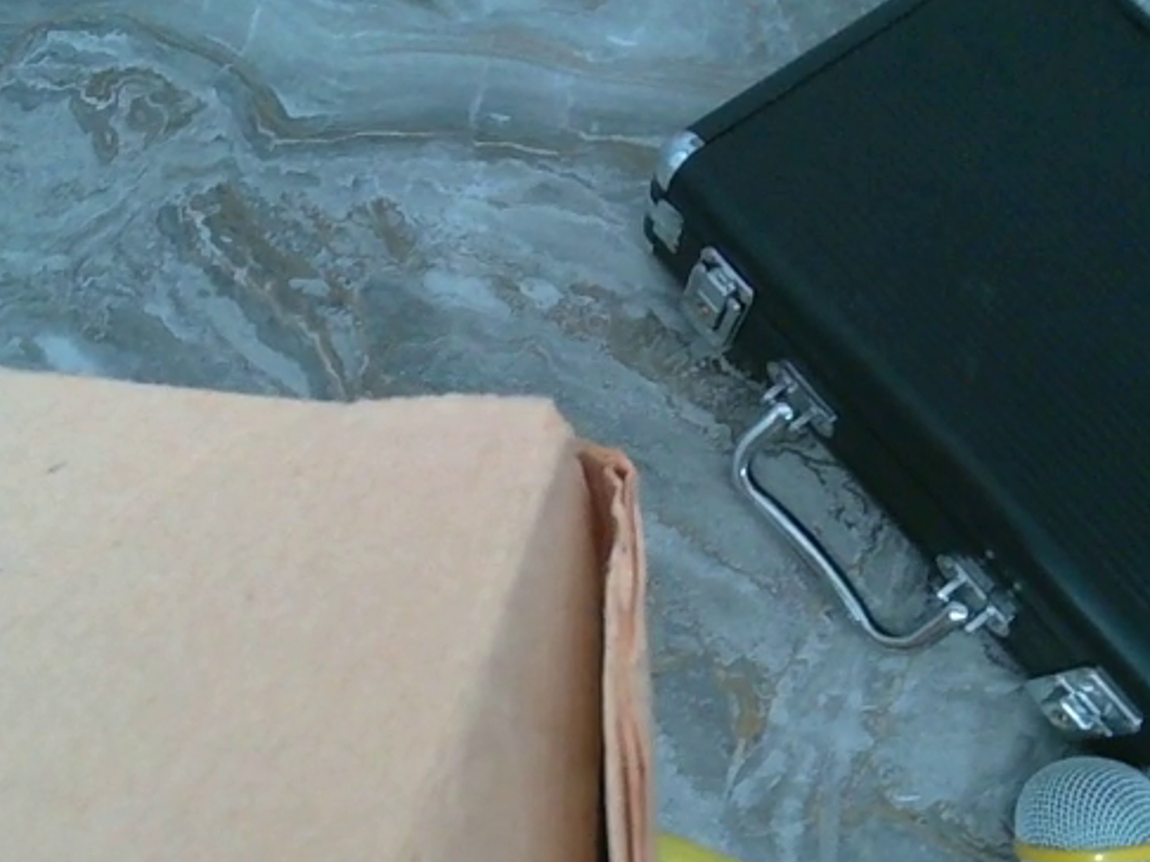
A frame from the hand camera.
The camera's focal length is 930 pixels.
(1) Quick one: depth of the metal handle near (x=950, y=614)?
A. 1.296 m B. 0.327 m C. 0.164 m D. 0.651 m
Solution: B
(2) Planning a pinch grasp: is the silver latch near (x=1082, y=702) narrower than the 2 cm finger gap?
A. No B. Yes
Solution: A
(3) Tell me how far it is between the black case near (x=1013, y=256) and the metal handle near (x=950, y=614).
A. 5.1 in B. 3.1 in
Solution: A
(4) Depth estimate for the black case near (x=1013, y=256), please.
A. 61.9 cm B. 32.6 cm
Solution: B
